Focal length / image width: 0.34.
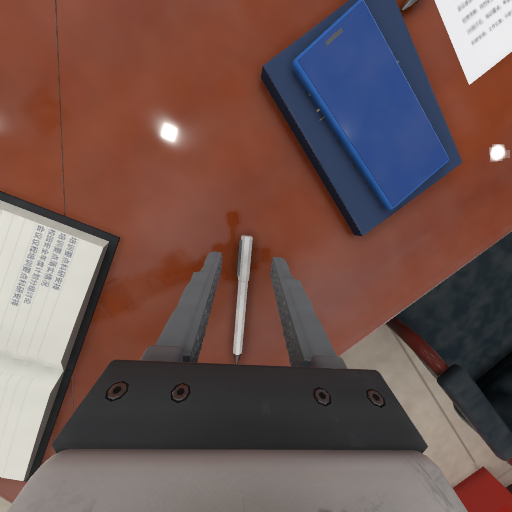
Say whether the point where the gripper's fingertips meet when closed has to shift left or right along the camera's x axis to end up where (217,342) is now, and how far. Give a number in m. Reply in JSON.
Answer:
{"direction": "left", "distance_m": 0.033}

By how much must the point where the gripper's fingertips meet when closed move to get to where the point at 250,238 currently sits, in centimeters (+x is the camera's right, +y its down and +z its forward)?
(0.3, -2.3, 1.7)

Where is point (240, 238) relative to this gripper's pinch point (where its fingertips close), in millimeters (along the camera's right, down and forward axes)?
(-7, -24, 25)

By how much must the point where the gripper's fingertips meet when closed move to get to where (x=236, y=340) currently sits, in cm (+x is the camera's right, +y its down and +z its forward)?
(-1.2, 8.1, 3.4)

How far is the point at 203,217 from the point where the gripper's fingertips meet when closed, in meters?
0.062

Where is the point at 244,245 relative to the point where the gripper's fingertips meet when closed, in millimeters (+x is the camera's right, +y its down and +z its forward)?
(-3, -16, 16)

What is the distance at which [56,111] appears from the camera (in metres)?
0.158

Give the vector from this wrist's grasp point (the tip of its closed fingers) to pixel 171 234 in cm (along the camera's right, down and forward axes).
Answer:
(-7.2, -2.7, 1.7)

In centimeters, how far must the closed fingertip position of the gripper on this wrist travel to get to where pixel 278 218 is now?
5.9

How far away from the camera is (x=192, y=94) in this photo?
167 millimetres

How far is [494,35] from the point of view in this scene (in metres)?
0.185

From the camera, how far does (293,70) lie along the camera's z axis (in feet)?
0.523

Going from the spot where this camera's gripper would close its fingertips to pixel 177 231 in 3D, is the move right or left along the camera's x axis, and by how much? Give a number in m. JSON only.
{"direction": "left", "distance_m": 0.066}

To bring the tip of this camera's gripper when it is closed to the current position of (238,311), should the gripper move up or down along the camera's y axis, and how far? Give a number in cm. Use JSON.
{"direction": "down", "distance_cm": 4.9}

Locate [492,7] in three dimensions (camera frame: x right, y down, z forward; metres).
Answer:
(0.218, -0.229, 0.180)

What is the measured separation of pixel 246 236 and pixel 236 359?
13.1 cm

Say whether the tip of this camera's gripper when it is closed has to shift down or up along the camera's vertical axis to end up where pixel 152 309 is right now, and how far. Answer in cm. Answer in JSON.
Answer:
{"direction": "down", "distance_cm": 4.7}

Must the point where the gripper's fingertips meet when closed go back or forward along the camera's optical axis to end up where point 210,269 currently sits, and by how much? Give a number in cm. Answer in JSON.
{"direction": "back", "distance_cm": 3.6}
